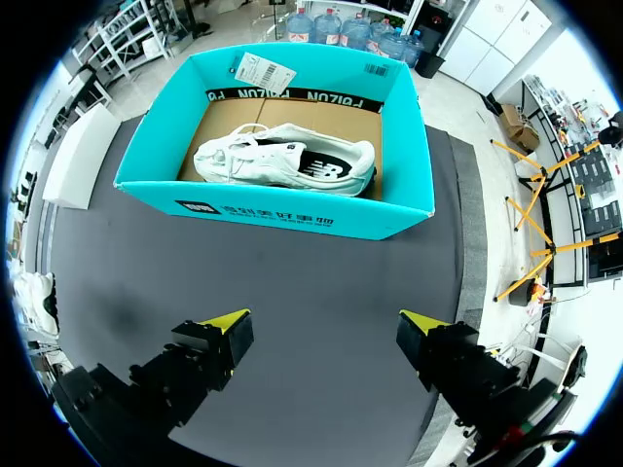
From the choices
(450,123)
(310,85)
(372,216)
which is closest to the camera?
(372,216)

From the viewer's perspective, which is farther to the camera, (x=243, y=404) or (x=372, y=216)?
(x=243, y=404)

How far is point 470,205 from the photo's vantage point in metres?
0.371

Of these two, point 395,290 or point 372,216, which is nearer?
point 372,216

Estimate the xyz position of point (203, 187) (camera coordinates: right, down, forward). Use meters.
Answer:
(-0.118, -0.050, 0.168)

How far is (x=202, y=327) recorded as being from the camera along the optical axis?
7.1 centimetres

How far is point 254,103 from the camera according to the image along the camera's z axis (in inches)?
13.79

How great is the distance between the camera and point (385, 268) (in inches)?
12.96

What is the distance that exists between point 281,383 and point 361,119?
52.3 centimetres

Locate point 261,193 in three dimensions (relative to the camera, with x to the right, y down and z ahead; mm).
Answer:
(-59, -42, 176)

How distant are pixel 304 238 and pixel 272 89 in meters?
0.315

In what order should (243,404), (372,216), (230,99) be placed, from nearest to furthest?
1. (372,216)
2. (243,404)
3. (230,99)

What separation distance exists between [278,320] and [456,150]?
0.533 metres

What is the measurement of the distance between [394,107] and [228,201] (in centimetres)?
30.7

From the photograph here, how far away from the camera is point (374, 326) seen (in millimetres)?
312

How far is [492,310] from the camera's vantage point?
3.661 ft

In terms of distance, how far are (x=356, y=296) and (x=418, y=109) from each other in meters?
0.291

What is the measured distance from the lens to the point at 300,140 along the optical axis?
0.261m

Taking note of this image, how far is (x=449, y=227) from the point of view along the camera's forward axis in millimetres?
355

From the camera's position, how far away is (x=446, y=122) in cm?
138.0

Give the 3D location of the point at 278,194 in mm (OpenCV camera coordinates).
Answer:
(-42, -41, 177)

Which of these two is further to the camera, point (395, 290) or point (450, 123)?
point (450, 123)

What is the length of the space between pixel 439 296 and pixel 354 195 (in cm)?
24.8
